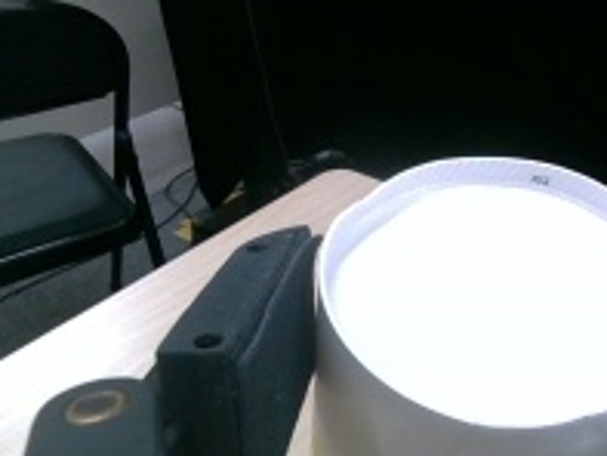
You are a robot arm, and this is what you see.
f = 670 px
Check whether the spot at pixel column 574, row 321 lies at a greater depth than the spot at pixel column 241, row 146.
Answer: Nope.
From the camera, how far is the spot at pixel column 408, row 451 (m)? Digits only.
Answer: 0.082
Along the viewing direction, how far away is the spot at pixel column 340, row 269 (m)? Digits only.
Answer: 0.096
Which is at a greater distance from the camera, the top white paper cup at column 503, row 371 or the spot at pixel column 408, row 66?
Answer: spot at pixel column 408, row 66
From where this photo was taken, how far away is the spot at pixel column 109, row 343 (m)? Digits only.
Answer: 0.517
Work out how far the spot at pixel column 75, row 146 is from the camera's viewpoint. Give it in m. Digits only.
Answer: 1.314
